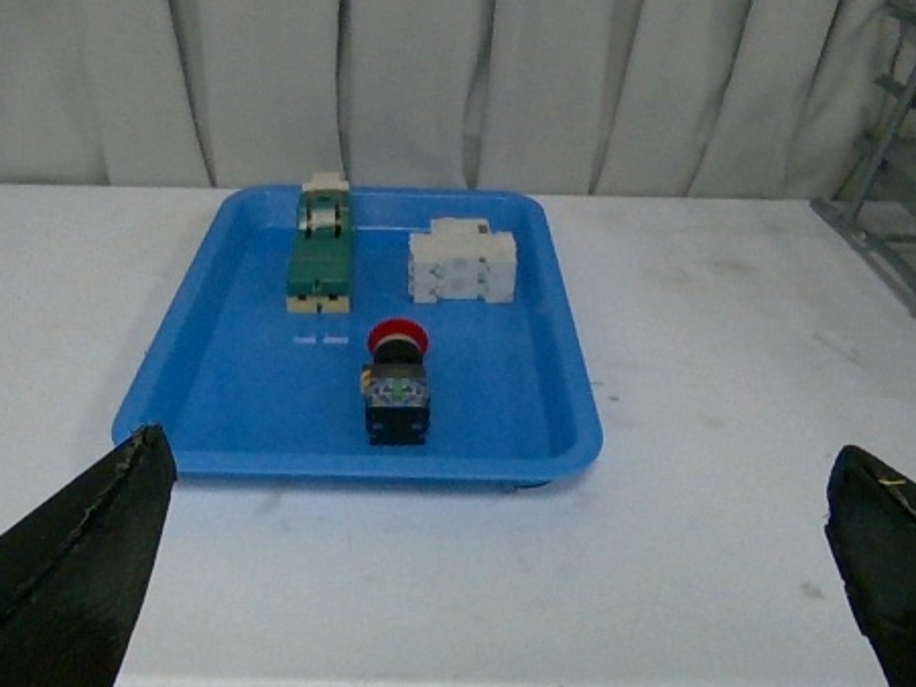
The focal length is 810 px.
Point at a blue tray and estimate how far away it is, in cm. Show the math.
Location: (234, 358)
Edges: (162, 329), (578, 342)
Apparent size = √((578 − 162)² + (342 − 329)²) = 416 px
Real size ≈ 26.1 cm
Depth = focal length × real size / apparent size = 810 × 26.1 / 416 = 50.8 cm
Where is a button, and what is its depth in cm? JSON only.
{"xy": [399, 385], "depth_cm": 46.5}
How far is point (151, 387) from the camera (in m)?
0.459
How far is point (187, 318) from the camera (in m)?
0.524
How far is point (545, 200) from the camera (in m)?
0.745
